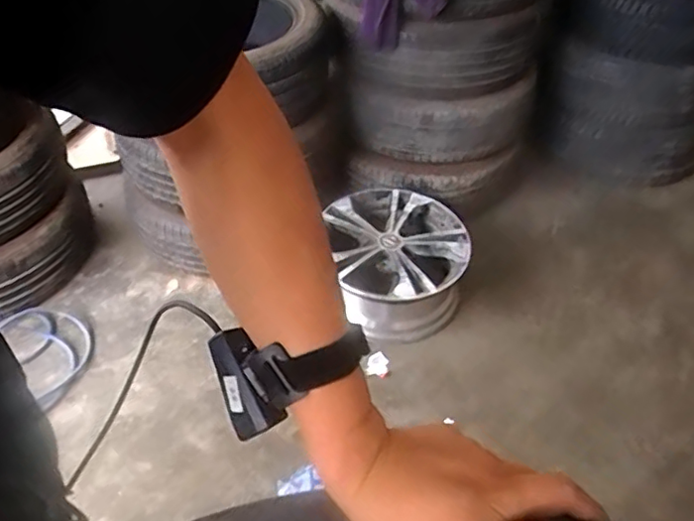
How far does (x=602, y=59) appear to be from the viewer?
177.8cm

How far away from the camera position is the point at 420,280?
1.505 meters

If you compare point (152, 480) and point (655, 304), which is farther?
point (655, 304)

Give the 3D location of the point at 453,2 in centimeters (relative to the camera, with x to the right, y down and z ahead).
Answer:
(28.3, -68.7, 154.2)

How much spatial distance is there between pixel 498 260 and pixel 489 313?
389mm

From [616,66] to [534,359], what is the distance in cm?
88.5

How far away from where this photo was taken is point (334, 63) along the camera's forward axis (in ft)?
5.812

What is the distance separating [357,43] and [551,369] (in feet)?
3.504

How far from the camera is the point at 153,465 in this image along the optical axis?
1.371m

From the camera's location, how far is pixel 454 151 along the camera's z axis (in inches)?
69.94

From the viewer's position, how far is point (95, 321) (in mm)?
1612

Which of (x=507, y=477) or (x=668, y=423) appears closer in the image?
(x=507, y=477)

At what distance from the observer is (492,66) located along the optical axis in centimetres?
165.7

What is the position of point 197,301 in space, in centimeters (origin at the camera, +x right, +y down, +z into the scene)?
(-43.4, 11.7, 169.1)

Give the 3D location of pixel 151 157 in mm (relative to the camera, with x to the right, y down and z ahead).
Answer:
(-507, -266, 1470)

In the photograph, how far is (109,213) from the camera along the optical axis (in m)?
1.970

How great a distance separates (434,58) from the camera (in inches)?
62.94

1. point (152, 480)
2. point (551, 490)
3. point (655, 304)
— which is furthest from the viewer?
point (655, 304)

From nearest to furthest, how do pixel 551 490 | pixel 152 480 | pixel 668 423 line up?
pixel 551 490
pixel 152 480
pixel 668 423

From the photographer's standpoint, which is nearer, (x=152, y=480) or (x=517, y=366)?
(x=152, y=480)

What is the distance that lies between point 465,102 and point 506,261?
65.9 centimetres

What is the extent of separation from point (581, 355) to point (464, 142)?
67.4 centimetres

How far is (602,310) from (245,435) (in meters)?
1.520
